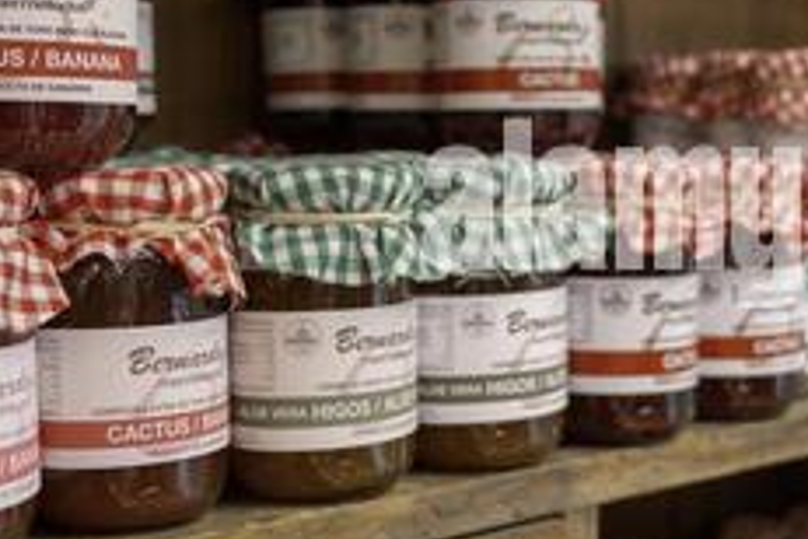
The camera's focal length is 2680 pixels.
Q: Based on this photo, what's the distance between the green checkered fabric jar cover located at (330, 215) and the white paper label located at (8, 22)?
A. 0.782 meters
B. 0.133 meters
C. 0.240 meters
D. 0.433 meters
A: B.
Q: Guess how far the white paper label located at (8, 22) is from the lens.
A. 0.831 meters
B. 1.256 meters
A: A.
